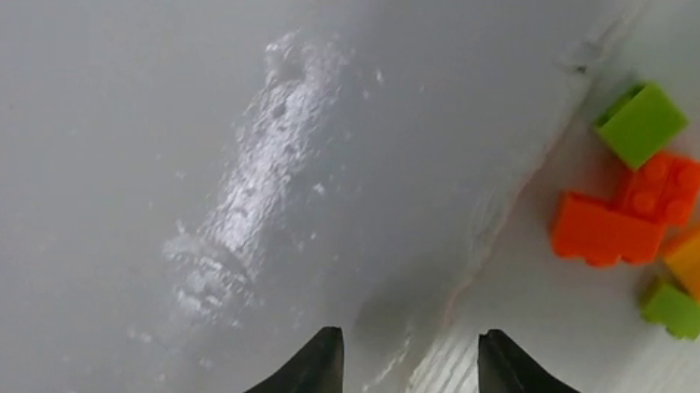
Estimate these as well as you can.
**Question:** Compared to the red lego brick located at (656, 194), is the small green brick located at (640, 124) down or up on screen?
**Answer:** up

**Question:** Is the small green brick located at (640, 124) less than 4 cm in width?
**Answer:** yep

